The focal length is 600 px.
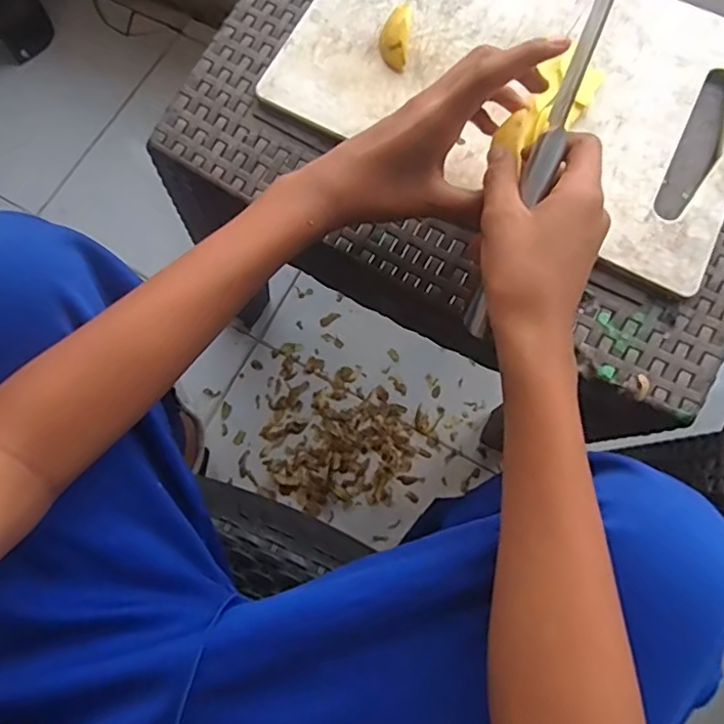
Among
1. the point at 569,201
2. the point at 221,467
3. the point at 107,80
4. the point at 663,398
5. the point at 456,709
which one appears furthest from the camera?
the point at 107,80

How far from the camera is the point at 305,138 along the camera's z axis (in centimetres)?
43.8

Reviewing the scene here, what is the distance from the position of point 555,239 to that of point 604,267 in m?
0.117

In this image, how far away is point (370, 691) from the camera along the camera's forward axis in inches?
14.68

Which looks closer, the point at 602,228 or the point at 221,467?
the point at 602,228

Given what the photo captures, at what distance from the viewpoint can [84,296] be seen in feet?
1.249

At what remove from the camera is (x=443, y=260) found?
43.2cm

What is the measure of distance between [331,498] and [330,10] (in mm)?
599

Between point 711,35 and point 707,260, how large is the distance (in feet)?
0.633

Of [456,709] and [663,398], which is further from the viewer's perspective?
[663,398]

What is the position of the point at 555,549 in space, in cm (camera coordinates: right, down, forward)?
(9.5, 9.1, 32.1)

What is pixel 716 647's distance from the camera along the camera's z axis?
37.0 cm

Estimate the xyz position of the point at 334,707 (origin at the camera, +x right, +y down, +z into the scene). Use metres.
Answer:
(-0.018, 0.196, 0.373)

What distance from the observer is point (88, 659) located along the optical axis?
0.372m

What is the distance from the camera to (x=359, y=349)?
87.2 cm

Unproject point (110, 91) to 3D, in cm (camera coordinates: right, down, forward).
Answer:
(-46.7, -50.1, 103.4)

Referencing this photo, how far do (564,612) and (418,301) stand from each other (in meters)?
0.210

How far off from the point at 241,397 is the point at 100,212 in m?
0.439

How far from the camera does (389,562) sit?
392mm

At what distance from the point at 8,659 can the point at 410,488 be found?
551 millimetres

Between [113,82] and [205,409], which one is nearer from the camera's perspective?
[205,409]

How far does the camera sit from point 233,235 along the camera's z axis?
1.161 ft

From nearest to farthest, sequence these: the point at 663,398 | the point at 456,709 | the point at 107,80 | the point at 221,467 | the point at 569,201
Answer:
the point at 569,201
the point at 456,709
the point at 663,398
the point at 221,467
the point at 107,80
